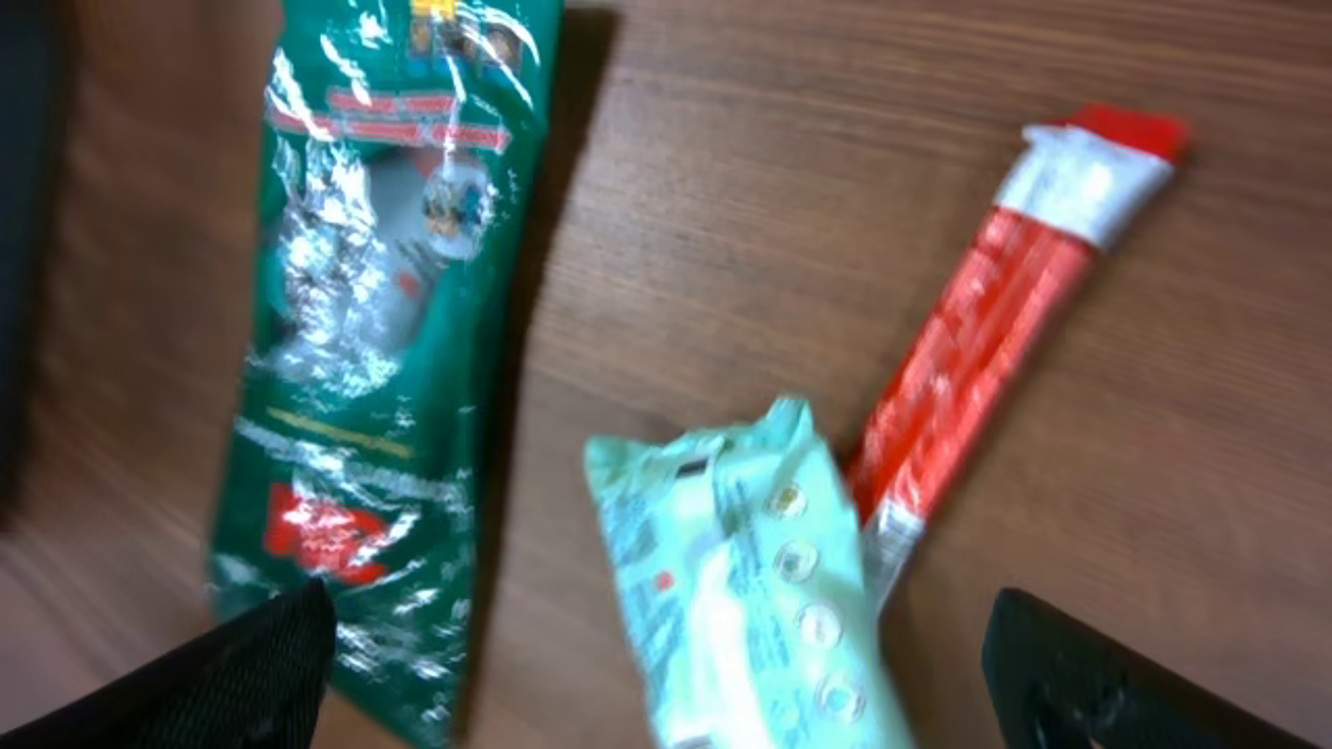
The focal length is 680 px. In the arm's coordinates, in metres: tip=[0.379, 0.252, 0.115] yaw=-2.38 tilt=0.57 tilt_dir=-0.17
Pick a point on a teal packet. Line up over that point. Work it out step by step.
Teal packet: at (723, 502)
Where the gripper would land: (783, 511)
Error right in the picture ≈ -0.016 m
Error up in the picture ≈ 0.002 m
Picture right, in the arm's axes = (cos(yaw), sin(yaw)) = (cos(-2.38), sin(-2.38)) = (-0.724, -0.690)
Picture up, in the arm's axes = (-sin(yaw), cos(yaw)) = (0.690, -0.724)
Move = error right × picture right + error up × picture up = -0.016 × (-0.724, -0.690) + 0.002 × (0.690, -0.724) = (0.013, 0.010) m
New position = tip + move = (0.379, 0.252) + (0.013, 0.010) = (0.392, 0.262) m
Length of the move = √(0.013² + 0.010²) = 0.016 m
Lined up already (within 0.02 m)? 0.016 < 0.02, so yes
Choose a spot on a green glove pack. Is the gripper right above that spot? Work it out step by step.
Green glove pack: at (408, 84)
Where the gripper would land: (783, 511)
Error right in the picture ≈ -0.138 m
Error up in the picture ≈ 0.141 m
Picture right, in the arm's axes = (cos(yaw), sin(yaw)) = (cos(-2.38), sin(-2.38)) = (-0.724, -0.690)
Picture up, in the arm's axes = (-sin(yaw), cos(yaw)) = (0.690, -0.724)
Move = error right × picture right + error up × picture up = -0.138 × (-0.724, -0.690) + 0.141 × (0.690, -0.724) = (0.197, -0.007) m
New position = tip + move = (0.379, 0.252) + (0.197, -0.007) = (0.576, 0.245) m
Length of the move = √(0.197² + (-0.007)²) = 0.197 m
Lined up (within 0.02 m)? 0.197 ≥ 0.02, so no
